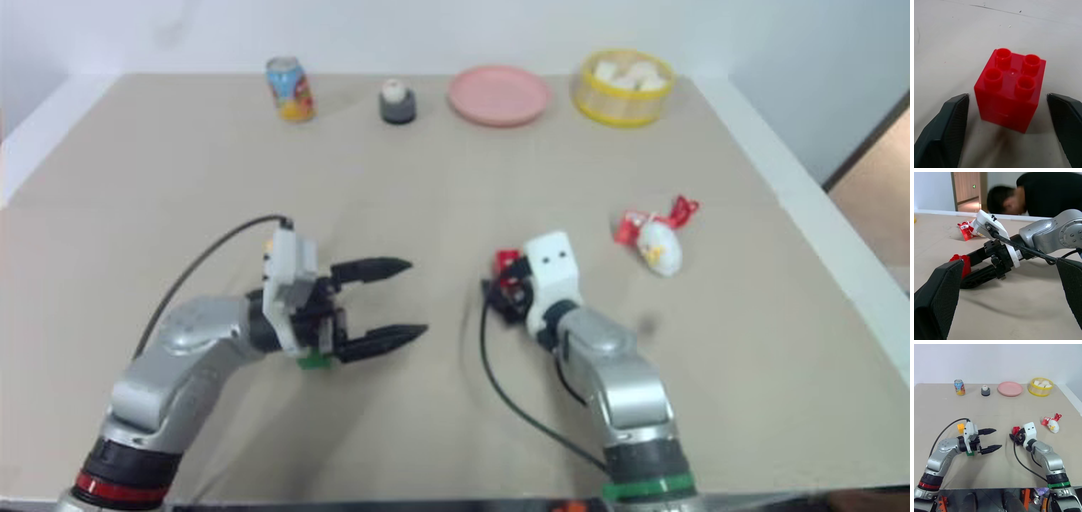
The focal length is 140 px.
depth at the red cube at pixel x=1010, y=89 ... 0.07 m.
nearest pick (the surface at x=1041, y=127, the surface at x=938, y=83) ... The surface at x=1041, y=127.
camera range to the surface at x=1029, y=85 ... 0.07 m.
